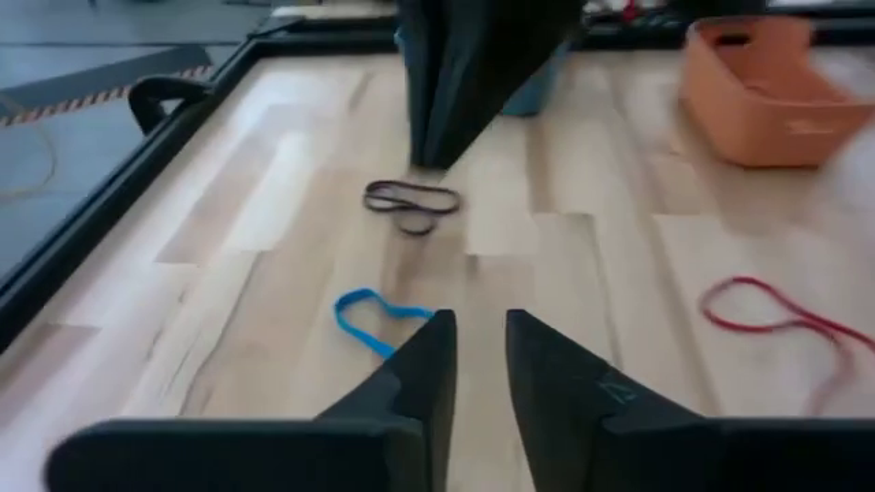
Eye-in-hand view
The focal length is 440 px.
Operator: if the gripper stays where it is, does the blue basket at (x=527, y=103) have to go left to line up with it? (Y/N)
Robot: Y.
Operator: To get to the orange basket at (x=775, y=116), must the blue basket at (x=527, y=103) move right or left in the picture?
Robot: Right.
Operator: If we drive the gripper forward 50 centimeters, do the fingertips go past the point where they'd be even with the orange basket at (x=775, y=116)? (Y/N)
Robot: Y.
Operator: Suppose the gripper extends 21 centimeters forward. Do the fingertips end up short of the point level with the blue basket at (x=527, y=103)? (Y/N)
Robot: Y.
